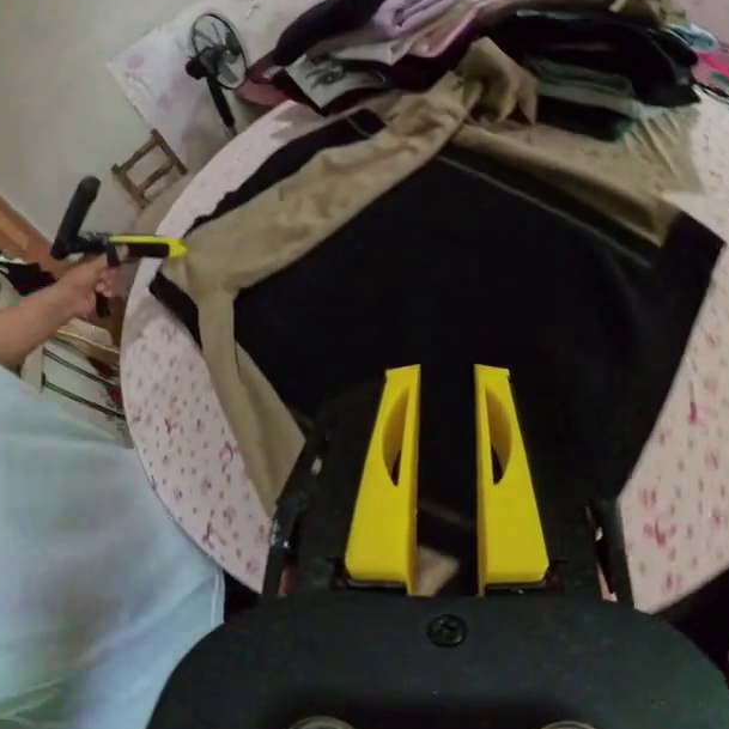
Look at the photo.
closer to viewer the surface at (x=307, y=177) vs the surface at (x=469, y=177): the surface at (x=469, y=177)
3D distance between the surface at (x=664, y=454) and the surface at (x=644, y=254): 20.2 cm
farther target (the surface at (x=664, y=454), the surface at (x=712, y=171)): the surface at (x=712, y=171)
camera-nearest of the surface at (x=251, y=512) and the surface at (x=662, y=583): the surface at (x=662, y=583)
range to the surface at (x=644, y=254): 24.5 cm
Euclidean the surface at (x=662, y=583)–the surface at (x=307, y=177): 64.8 cm
